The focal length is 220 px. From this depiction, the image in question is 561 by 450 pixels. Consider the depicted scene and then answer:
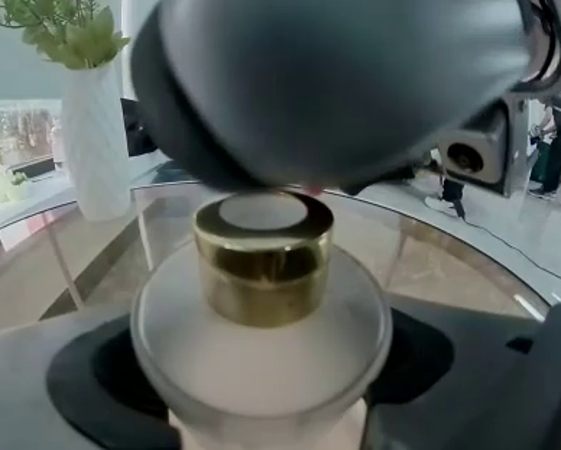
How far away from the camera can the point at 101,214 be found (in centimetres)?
21.1

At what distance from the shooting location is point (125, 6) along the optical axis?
65.5 centimetres

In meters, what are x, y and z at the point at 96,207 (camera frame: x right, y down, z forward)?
(-0.212, -0.011, 0.201)

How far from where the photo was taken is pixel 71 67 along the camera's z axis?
0.388ft

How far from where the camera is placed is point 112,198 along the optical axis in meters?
0.209

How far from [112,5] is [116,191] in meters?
1.319

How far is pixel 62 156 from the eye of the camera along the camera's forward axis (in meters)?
0.549

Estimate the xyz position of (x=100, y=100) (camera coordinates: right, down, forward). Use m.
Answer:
(-0.184, -0.121, 0.154)

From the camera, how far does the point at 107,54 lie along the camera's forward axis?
0.134 meters

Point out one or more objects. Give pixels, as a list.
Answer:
- gold cap (263, 256)
- frosted white bottle (266, 353)

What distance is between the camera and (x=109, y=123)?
172 mm

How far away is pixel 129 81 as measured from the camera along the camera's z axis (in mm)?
896
